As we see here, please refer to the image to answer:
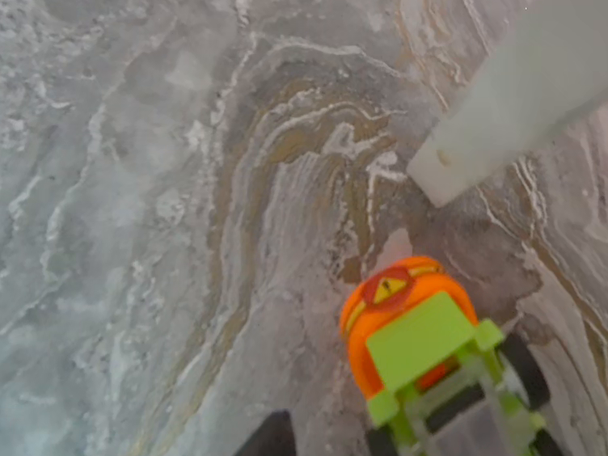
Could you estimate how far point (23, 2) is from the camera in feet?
0.45

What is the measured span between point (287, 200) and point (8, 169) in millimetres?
56

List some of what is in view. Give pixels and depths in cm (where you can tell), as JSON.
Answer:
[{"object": "white shelf leg", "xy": [526, 128]}, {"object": "orange-green truck", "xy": [449, 415], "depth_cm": 9.5}]

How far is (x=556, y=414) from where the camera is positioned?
126 millimetres

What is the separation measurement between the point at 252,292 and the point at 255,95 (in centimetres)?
4.2

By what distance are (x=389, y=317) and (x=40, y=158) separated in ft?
0.27

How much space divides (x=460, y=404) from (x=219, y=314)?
0.06m

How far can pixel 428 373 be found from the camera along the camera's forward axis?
0.10 m

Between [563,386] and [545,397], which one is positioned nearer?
[545,397]

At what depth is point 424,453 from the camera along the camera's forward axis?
0.322 feet

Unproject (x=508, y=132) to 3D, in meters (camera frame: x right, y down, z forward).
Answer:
(0.026, -0.011, 0.066)

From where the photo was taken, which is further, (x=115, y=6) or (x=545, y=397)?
(x=115, y=6)

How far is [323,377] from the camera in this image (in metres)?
0.13

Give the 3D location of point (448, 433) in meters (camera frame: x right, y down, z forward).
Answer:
(0.025, 0.032, 0.095)

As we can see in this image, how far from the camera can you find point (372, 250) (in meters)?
0.13

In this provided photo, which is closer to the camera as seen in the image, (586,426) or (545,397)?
(545,397)

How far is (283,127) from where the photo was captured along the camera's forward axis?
133 mm

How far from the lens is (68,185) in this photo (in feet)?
0.44
